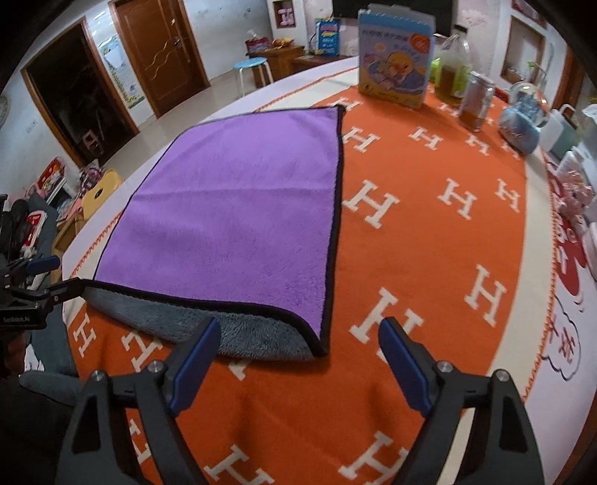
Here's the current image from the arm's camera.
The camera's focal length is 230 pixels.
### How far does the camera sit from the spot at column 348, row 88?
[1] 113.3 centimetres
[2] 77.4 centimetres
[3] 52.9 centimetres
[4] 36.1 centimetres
[4]

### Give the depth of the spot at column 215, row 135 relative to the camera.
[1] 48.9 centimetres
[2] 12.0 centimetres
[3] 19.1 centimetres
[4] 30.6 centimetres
[4]

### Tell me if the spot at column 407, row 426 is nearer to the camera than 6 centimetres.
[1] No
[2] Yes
[1]

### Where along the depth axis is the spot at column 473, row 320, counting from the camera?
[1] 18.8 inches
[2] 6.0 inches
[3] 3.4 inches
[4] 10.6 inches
[2]

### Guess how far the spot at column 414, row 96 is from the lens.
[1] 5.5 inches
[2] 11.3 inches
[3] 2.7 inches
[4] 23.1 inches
[2]

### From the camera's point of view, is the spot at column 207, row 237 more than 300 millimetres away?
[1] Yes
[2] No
[2]

